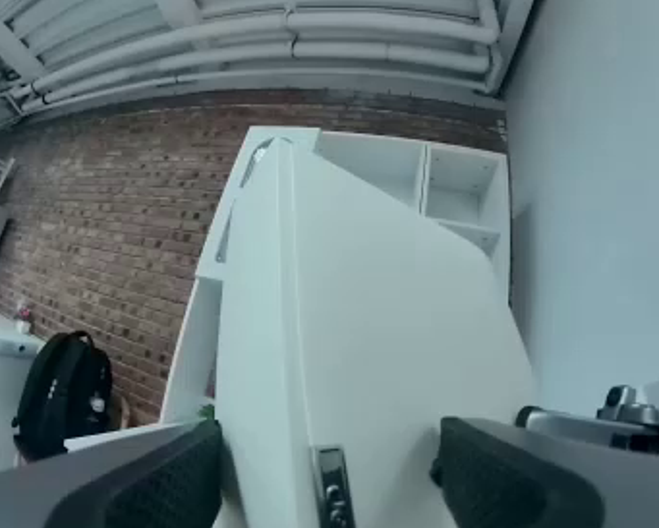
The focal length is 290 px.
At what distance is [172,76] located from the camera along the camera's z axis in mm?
1656

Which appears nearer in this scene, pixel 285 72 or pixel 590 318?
pixel 590 318

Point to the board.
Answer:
(377, 341)

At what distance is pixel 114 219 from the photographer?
5.014 feet

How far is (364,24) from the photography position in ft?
3.766

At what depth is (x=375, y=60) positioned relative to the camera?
139.5 centimetres

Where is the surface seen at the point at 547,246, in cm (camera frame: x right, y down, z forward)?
(77.6, -6.8, 89.3)

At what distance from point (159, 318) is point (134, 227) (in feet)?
1.917

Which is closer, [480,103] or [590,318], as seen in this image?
[590,318]

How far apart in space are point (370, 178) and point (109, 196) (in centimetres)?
162.0

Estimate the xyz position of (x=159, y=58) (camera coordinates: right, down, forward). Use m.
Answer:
(-1.125, -1.361, 1.565)

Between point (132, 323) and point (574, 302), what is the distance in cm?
180.8

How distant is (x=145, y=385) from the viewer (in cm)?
117.6

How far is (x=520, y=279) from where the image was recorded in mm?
1051

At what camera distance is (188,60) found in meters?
1.507

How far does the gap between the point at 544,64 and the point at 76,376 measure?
2346mm

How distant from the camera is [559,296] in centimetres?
77.4
